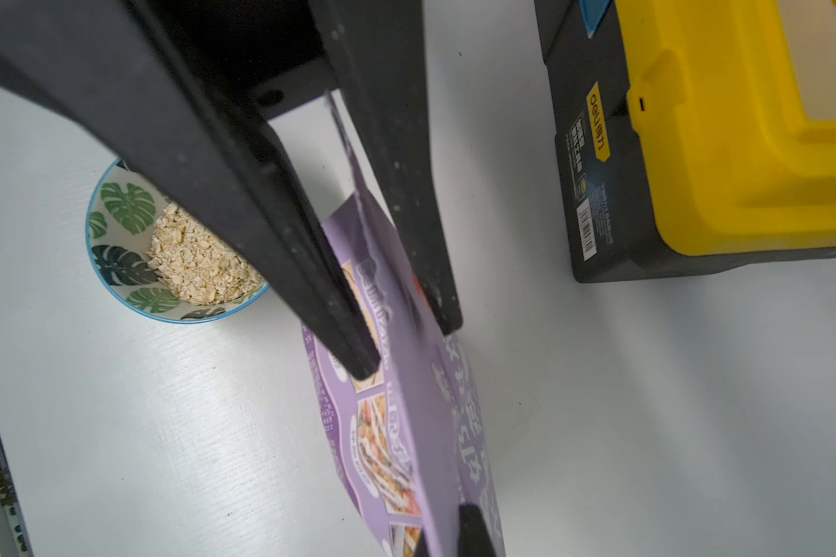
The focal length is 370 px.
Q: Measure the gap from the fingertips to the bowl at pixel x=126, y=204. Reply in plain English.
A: The separation between the fingertips and the bowl at pixel x=126, y=204 measures 28.3 centimeters.
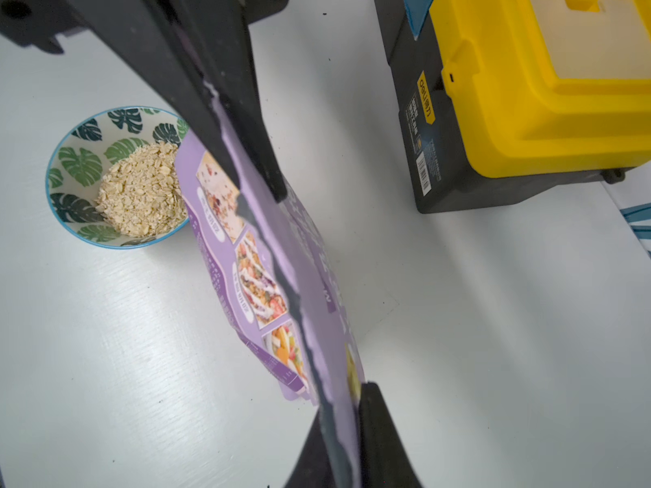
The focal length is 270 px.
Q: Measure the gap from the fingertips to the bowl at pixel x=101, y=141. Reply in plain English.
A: The separation between the fingertips and the bowl at pixel x=101, y=141 measures 30.2 centimeters.
